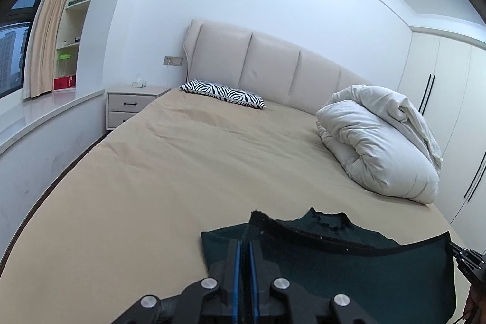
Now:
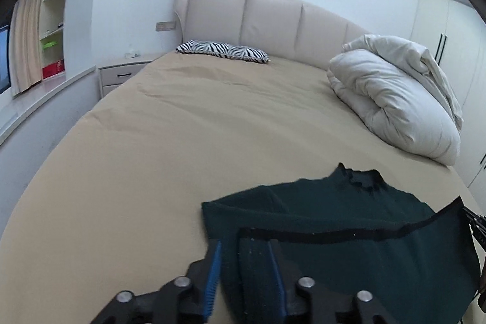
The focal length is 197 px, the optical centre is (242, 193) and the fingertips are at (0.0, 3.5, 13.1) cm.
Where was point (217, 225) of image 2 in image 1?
[213, 251]
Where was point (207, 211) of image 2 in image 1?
[205, 239]
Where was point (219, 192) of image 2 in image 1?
[214, 225]
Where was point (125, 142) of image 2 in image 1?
[139, 177]
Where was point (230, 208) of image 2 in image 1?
[224, 238]
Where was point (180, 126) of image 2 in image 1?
[184, 170]
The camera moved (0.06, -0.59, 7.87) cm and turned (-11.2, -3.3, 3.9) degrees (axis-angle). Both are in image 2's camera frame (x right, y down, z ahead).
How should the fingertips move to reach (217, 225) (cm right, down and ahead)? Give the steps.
Match in image 1: (213, 251)
Lens distortion: too large to triangulate
Depth ≈ 18.1 cm
Right of the camera = (x - centre x) * depth / focal length = (217 - 242) * 18.1 / 197 = -2.3 cm
Down from the camera = (y - centre y) * depth / focal length = (225 - 193) * 18.1 / 197 = 2.9 cm
Offset = (right, down, depth) - fingertips = (-2.3, 2.9, 18.1) - (0.0, 3.5, 13.1) = (-2.3, -0.6, 5.0) cm
Between the fingers? no
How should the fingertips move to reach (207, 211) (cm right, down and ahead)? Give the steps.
Match in image 1: (205, 239)
Lens distortion: too large to triangulate
Depth ≈ 18.9 cm
Right of the camera = (x - centre x) * depth / focal length = (207 - 242) * 18.9 / 197 = -3.4 cm
Down from the camera = (y - centre y) * depth / focal length = (211 - 193) * 18.9 / 197 = 1.7 cm
Offset = (right, down, depth) - fingertips = (-3.4, 1.7, 18.9) - (0.0, 3.5, 13.1) = (-3.4, -1.8, 5.8) cm
Between the fingers? no
